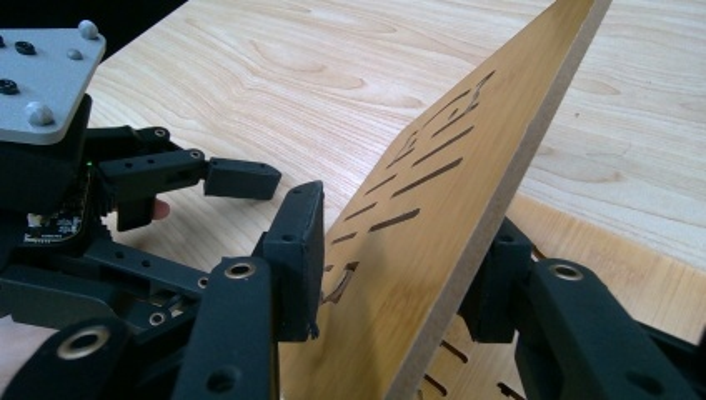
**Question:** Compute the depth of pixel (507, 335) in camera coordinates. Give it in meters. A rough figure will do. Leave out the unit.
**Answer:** 0.08

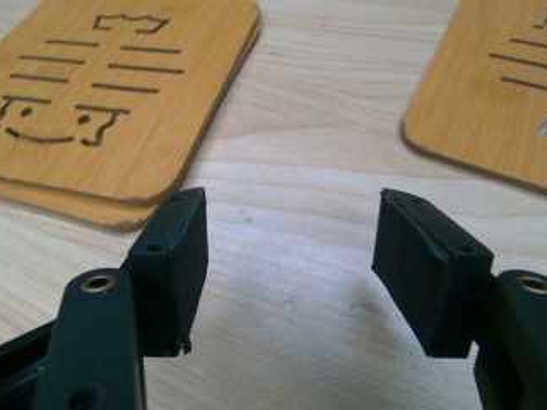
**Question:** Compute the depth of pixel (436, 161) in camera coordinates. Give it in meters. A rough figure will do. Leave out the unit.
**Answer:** 0.14

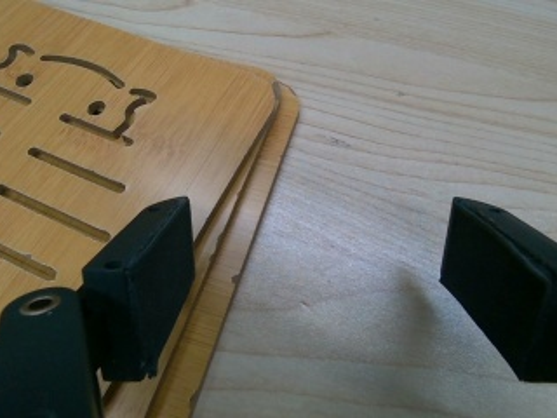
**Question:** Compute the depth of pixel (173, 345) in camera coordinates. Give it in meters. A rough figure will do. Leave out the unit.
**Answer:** 0.10

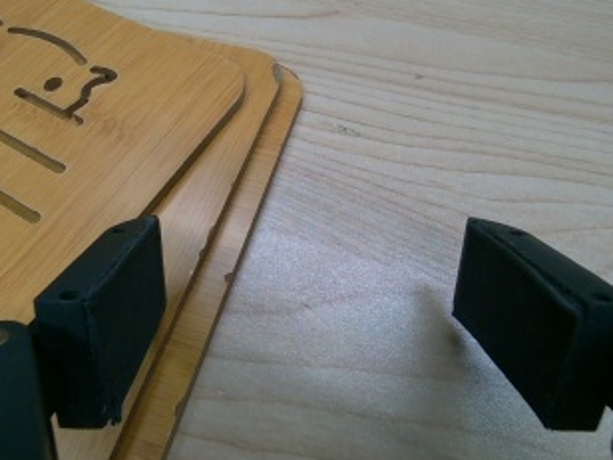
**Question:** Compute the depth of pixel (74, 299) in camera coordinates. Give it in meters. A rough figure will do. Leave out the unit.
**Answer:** 0.06

